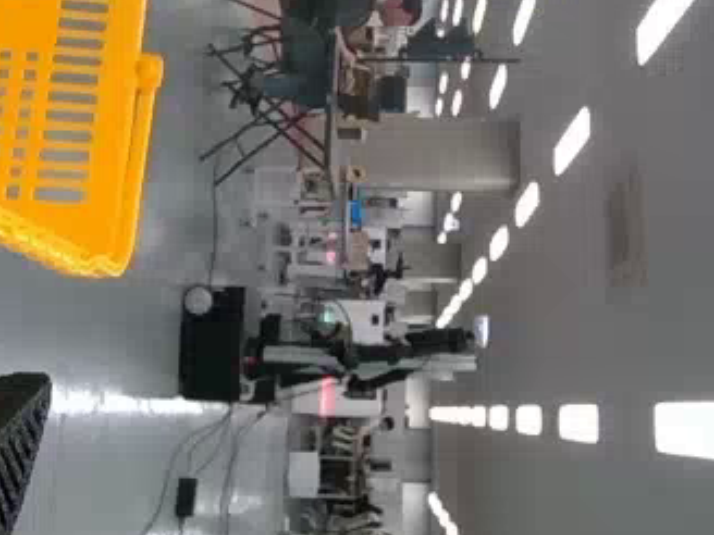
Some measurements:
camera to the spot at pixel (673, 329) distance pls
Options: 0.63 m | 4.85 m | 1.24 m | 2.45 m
4.85 m
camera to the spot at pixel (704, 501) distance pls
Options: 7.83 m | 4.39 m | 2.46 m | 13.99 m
4.39 m
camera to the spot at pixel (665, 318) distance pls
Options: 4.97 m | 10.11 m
4.97 m
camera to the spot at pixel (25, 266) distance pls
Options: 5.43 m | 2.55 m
2.55 m
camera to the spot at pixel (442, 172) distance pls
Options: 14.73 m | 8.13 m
8.13 m
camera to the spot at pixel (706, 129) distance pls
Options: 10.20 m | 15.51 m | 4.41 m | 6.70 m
4.41 m
